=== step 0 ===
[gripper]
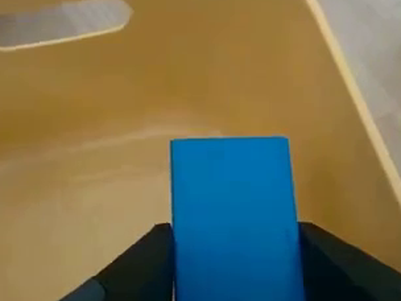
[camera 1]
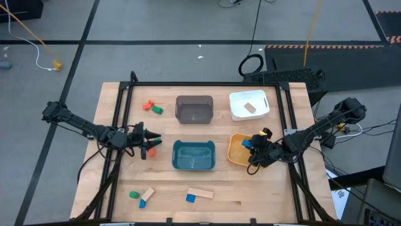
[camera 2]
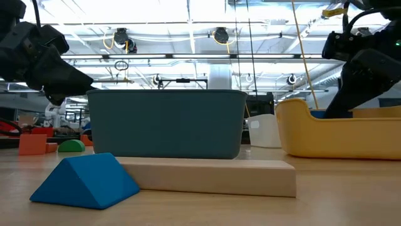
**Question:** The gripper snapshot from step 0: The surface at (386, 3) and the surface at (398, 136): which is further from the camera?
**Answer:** The surface at (386, 3).

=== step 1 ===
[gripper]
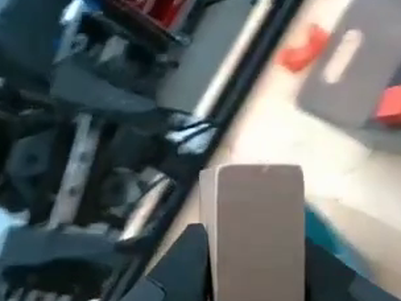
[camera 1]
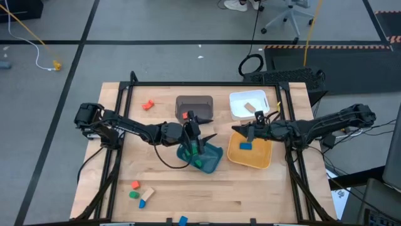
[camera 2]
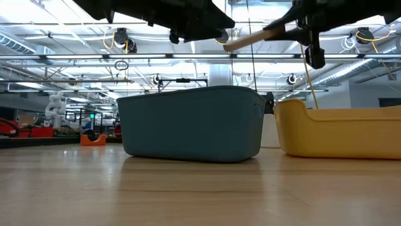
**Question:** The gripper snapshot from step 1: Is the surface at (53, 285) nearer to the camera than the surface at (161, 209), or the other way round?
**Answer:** The surface at (53, 285).

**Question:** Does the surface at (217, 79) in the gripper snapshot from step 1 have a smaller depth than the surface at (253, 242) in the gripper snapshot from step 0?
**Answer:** No.

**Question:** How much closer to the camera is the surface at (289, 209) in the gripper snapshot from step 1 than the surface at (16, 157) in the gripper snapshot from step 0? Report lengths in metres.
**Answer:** 0.096 meters.

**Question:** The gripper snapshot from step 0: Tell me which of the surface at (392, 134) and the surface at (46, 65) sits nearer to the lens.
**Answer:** The surface at (46, 65).

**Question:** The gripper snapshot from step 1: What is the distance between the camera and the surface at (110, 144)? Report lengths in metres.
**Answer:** 0.255 meters.

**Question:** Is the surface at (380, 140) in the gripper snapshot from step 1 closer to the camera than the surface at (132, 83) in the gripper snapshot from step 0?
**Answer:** No.

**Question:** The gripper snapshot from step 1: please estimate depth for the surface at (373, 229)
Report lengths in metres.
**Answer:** 0.357 meters.

